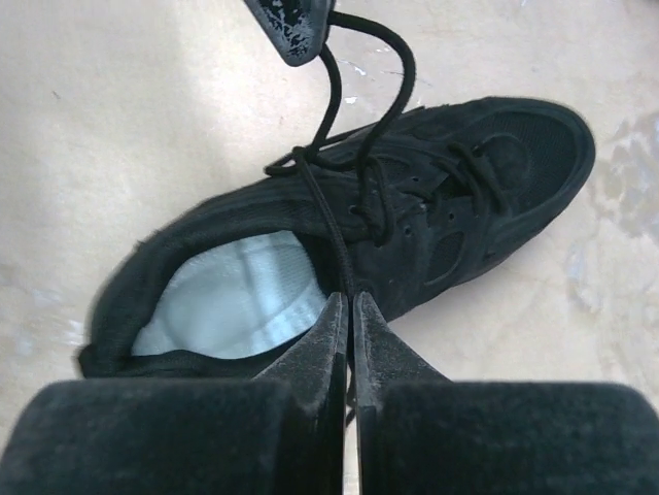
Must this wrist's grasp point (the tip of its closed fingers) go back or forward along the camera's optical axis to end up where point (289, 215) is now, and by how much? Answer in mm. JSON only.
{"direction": "forward", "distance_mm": 19}

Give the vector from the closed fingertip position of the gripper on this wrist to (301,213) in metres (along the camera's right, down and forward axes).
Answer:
(-0.018, -0.030, 0.019)

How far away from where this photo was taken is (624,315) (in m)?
0.287

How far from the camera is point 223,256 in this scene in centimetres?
18.5

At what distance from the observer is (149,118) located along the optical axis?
10.43 inches

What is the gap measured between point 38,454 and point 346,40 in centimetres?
30.0

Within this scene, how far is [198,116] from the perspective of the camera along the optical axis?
0.269m

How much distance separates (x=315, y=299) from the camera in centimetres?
19.1

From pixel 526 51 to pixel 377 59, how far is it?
0.365ft

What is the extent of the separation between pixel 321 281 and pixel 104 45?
0.654ft

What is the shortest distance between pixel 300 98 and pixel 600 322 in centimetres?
24.3

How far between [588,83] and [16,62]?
367mm

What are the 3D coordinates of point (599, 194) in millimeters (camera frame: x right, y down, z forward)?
(188, -37, 299)

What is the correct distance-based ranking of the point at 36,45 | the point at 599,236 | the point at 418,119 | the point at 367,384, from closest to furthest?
the point at 367,384 < the point at 418,119 < the point at 36,45 < the point at 599,236

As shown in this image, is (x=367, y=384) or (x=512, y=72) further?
(x=512, y=72)

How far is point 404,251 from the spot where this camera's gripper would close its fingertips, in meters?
0.037

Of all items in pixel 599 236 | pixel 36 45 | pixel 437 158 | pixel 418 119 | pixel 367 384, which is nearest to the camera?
pixel 367 384

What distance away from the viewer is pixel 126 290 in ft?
0.498

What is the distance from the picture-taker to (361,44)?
29.2cm

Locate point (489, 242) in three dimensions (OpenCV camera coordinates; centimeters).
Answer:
(7.7, -0.2, 21.0)

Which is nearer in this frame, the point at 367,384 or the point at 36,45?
the point at 367,384

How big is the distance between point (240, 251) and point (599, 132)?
0.273 meters

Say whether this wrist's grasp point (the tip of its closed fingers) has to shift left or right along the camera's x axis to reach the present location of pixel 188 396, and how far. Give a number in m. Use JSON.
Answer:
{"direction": "left", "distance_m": 0.018}

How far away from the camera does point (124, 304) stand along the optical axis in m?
0.149

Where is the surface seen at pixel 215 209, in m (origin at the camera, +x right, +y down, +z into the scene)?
(-0.043, -0.014, 0.172)

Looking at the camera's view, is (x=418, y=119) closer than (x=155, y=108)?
Yes

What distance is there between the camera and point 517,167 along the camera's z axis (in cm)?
21.5
